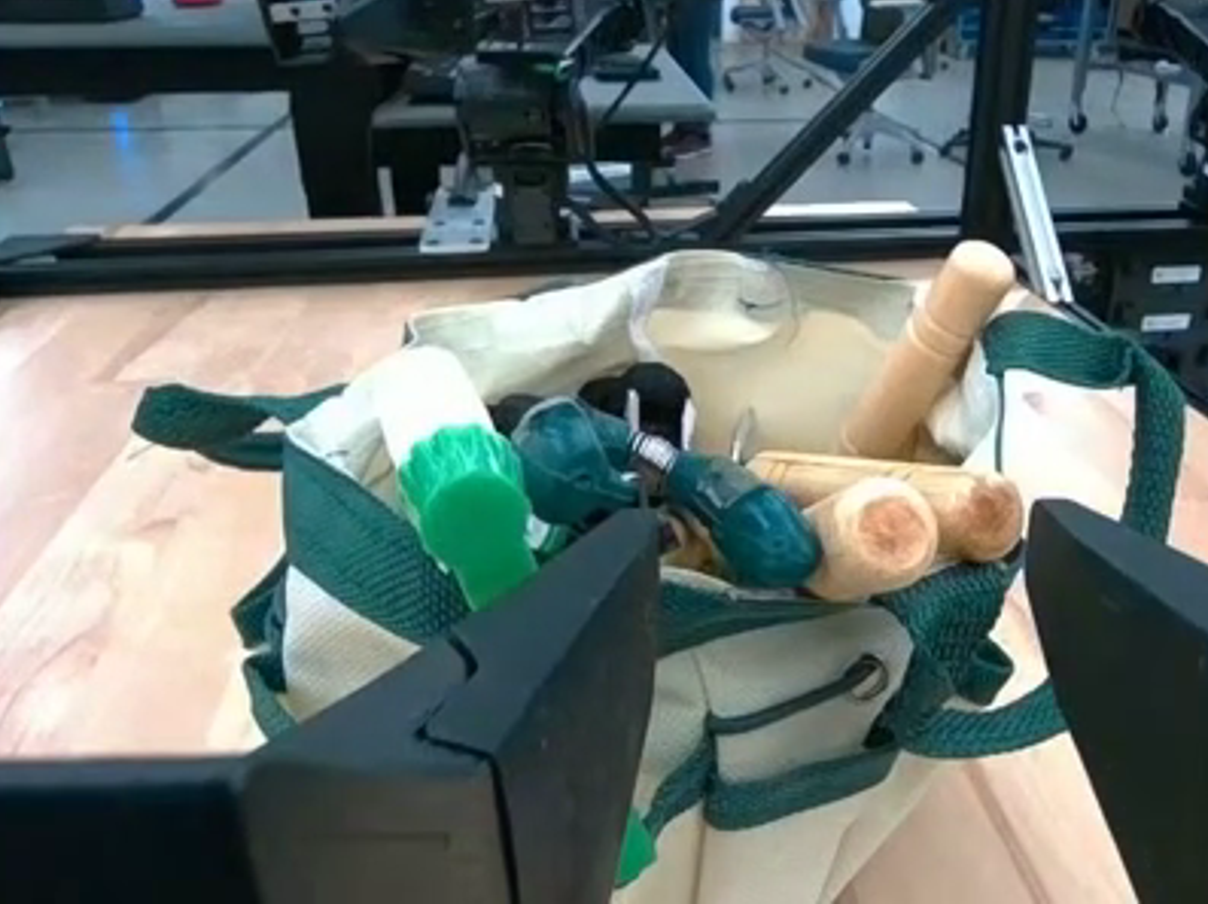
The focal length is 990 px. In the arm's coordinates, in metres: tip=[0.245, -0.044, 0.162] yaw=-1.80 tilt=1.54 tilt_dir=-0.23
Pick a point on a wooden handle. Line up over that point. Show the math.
Wooden handle: at (874, 525)
Where the gripper would land: below the picture
Error right in the picture ≈ 0.009 m
Error up in the picture ≈ 0.032 m
Picture right, in the arm's axes = (cos(yaw), sin(yaw)) = (cos(-1.80), sin(-1.80)) = (-0.227, -0.974)
Picture up, in the arm's axes = (-sin(yaw), cos(yaw)) = (0.974, -0.227)
Move = error right * picture right + error up * picture up = 0.009 * (-0.227, -0.974) + 0.032 * (0.974, -0.227) = (0.029, -0.016) m
New position = tip + move = (0.245, -0.044) + (0.029, -0.016) = (0.274, -0.060) m
Distance to move = sqrt(0.029^2 + (-0.016)^2) = 0.033 m
Lined up before the move (within 0.02 m)? 0.033 >= 0.02, so no
